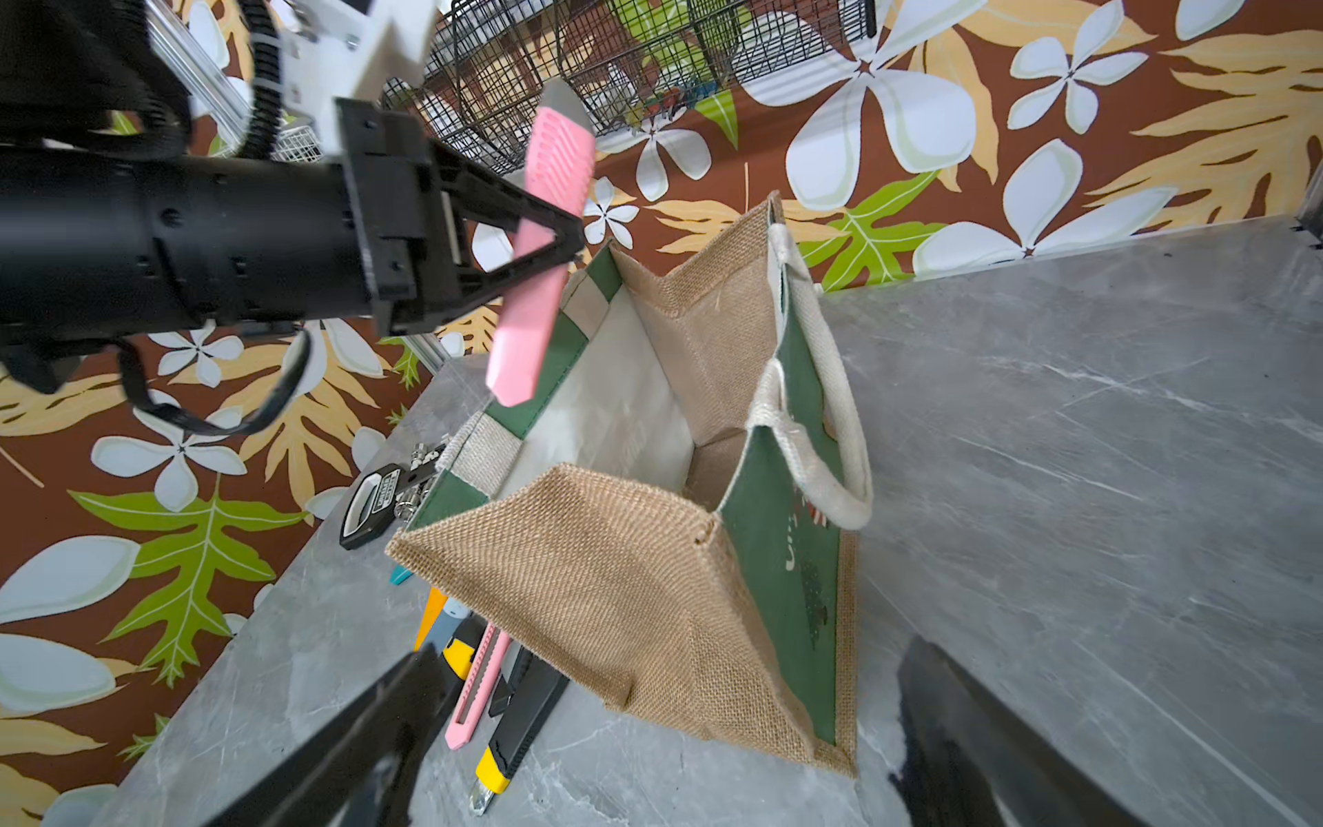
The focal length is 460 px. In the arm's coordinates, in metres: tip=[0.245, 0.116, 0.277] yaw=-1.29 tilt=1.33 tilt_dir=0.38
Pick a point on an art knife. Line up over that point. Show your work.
Art knife: at (526, 324)
Spot straight below the gripper: below the picture
Error right in the picture ≈ -0.071 m
Error up in the picture ≈ 0.160 m
Picture right, in the arm's axes = (cos(yaw), sin(yaw)) = (cos(-1.29), sin(-1.29)) = (0.277, -0.961)
Picture up, in the arm's axes = (-sin(yaw), cos(yaw)) = (0.961, 0.277)
Move = error right * picture right + error up * picture up = -0.071 * (0.277, -0.961) + 0.160 * (0.961, 0.277) = (0.134, 0.113) m
Target = tip + move = (0.245, 0.116) + (0.134, 0.113) = (0.379, 0.229) m
Length of the move = sqrt(0.134^2 + 0.113^2) = 0.175 m
Lined up before moving (within 0.02 m)? 0.175 >= 0.02, so no
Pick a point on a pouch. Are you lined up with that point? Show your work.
Pouch: at (630, 593)
Spot straight below the gripper: below the picture
Error right in the picture ≈ -0.054 m
Error up in the picture ≈ 0.075 m
Picture right, in the arm's axes = (cos(yaw), sin(yaw)) = (cos(-1.29), sin(-1.29)) = (0.277, -0.961)
Picture up, in the arm's axes = (-sin(yaw), cos(yaw)) = (0.961, 0.277)
Move = error right * picture right + error up * picture up = -0.054 * (0.277, -0.961) + 0.075 * (0.961, 0.277) = (0.057, 0.073) m
Target = tip + move = (0.245, 0.116) + (0.057, 0.073) = (0.302, 0.189) m
Length of the move = sqrt(0.057^2 + 0.073^2) = 0.093 m
Lined up (within 0.02 m)? 0.093 >= 0.02, so no
